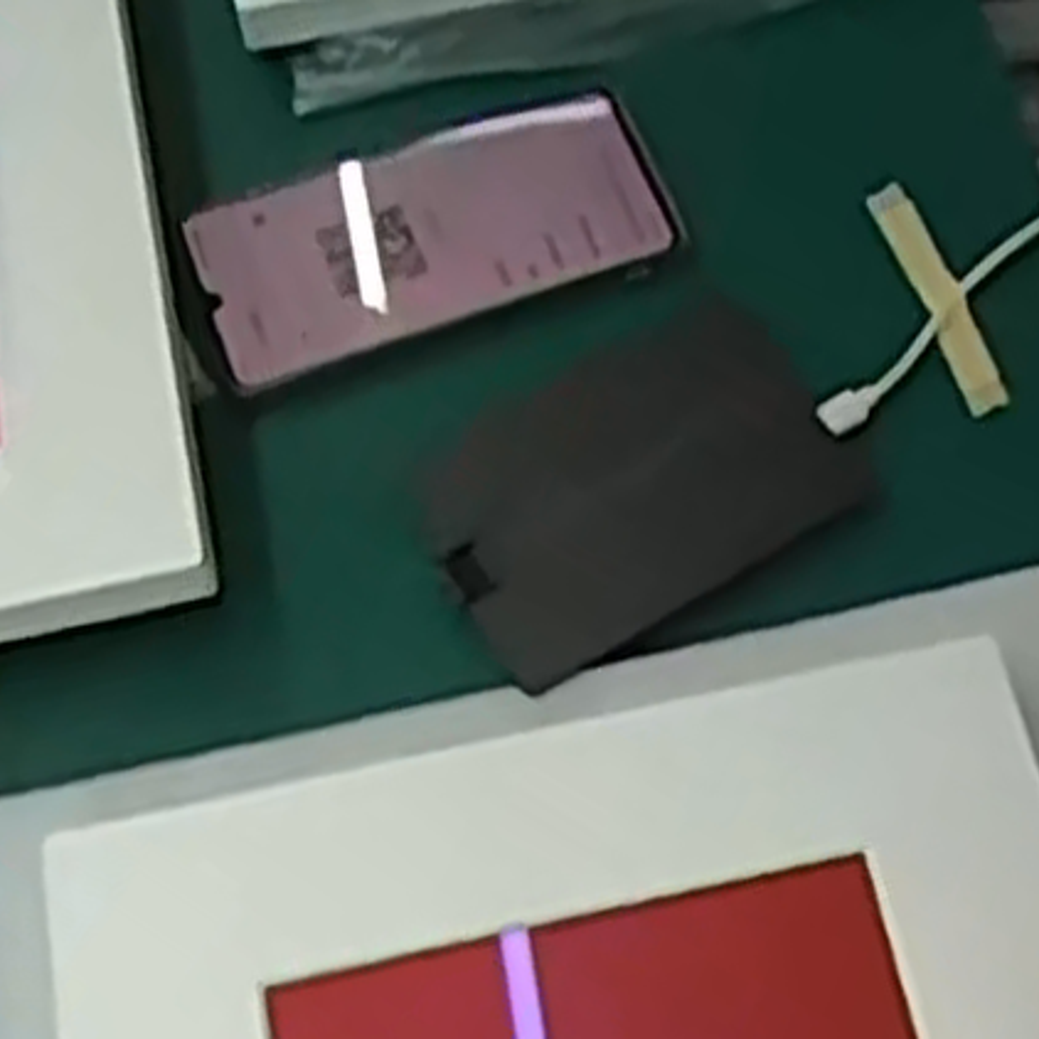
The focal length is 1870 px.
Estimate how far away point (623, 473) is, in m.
0.535
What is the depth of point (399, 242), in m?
0.566
